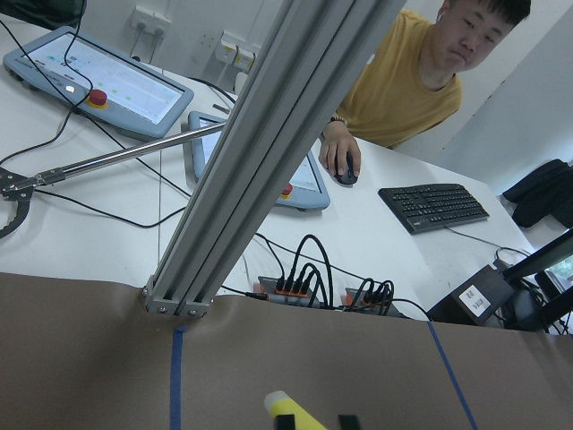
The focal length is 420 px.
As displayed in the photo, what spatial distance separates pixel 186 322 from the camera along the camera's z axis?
0.448 m

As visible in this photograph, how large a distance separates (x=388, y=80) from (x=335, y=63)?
106.1cm

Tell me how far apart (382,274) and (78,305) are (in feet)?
2.005

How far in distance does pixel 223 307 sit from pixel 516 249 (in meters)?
1.119

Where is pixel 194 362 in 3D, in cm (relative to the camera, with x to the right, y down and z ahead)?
(-9.4, 14.9, 42.4)

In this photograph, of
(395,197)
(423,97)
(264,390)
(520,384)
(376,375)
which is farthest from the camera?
(423,97)

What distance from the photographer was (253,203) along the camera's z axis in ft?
1.178

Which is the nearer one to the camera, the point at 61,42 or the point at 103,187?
the point at 103,187

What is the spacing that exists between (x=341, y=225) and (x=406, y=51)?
63.8cm

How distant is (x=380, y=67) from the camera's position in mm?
1254

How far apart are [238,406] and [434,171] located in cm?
117.3

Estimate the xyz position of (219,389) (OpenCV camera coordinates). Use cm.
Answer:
(-6.7, 17.3, 41.7)

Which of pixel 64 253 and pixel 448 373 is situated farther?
pixel 448 373

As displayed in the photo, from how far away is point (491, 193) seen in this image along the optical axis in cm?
151.4

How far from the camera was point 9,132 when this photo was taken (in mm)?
649

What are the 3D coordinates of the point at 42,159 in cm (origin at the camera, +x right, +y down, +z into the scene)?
(-37.9, -9.0, 64.5)

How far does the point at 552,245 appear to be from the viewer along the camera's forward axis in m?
0.795

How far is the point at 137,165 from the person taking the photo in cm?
73.7

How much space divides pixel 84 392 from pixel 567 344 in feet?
2.843

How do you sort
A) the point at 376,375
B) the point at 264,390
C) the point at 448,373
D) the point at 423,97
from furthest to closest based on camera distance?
the point at 423,97 → the point at 448,373 → the point at 376,375 → the point at 264,390

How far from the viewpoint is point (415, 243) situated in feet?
3.337

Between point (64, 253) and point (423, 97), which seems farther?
point (423, 97)

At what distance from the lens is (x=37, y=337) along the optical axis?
369 mm
